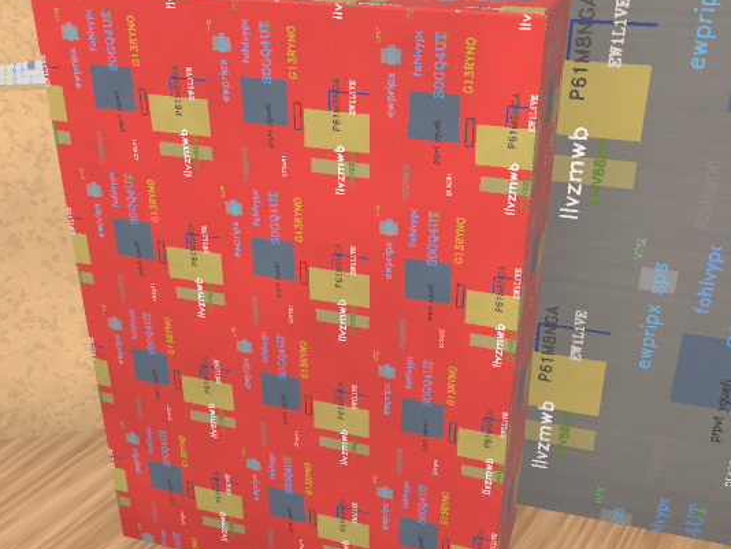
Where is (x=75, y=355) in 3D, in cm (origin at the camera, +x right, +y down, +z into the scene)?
(-13.7, 3.8, 40.9)

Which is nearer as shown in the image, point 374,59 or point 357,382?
point 374,59

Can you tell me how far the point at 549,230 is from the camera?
1.048 feet

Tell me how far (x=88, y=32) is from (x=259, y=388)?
12.9cm

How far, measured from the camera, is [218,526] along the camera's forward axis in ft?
1.114

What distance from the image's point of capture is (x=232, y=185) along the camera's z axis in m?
0.270

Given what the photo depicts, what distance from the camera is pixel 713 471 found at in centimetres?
34.2

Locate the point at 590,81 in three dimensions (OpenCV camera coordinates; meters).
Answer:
(0.076, -0.065, 0.292)

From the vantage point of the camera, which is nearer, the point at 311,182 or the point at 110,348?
the point at 311,182

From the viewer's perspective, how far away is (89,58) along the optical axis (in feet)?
0.875

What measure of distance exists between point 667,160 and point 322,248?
0.124 meters

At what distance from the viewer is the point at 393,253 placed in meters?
0.263

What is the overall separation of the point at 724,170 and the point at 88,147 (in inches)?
8.35

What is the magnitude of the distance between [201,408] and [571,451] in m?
0.154

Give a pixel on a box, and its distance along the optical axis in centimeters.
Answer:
[311,259], 27.3 centimeters

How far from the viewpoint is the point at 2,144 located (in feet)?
1.181

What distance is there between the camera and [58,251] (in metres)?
0.384

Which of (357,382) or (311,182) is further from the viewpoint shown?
(357,382)
